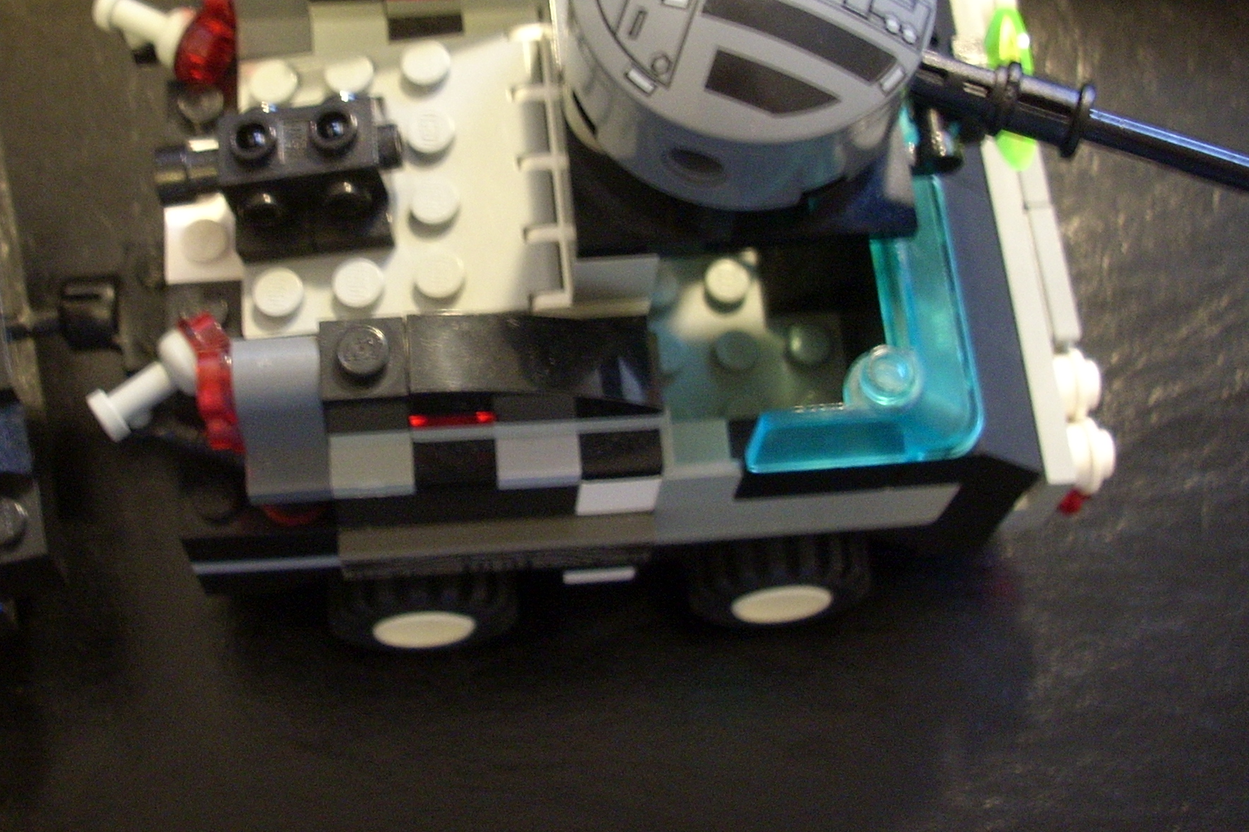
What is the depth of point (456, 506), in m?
0.191
